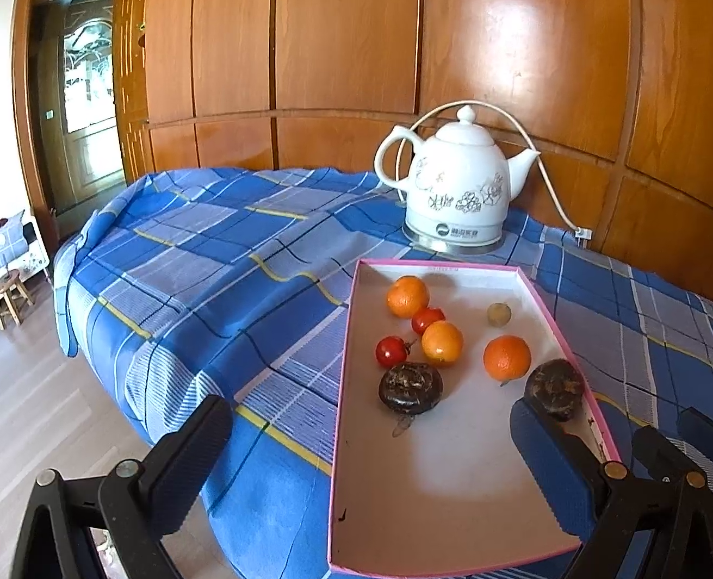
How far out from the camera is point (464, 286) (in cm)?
37.1

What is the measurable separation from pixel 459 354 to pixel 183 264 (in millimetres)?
381

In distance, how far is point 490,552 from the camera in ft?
0.459

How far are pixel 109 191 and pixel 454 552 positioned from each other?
4.267m

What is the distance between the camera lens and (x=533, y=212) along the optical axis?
548 mm

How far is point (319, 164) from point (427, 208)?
421mm

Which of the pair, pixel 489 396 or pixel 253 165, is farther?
pixel 253 165

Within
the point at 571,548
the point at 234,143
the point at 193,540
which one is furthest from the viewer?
the point at 234,143

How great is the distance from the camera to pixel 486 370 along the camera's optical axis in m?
0.251

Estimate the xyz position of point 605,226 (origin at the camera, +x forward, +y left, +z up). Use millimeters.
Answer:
(476, -448, 118)

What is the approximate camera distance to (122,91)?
5.506ft

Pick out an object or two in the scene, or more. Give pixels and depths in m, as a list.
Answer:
- dark fruit [555, 388]: 0.211 m

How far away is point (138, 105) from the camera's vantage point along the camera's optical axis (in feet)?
5.535

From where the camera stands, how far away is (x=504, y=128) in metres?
0.503

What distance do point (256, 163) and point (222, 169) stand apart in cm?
10.5

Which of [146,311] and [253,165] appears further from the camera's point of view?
[253,165]

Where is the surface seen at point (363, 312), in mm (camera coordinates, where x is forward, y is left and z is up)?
(327, -6, -22)

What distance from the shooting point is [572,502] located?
5.8 centimetres
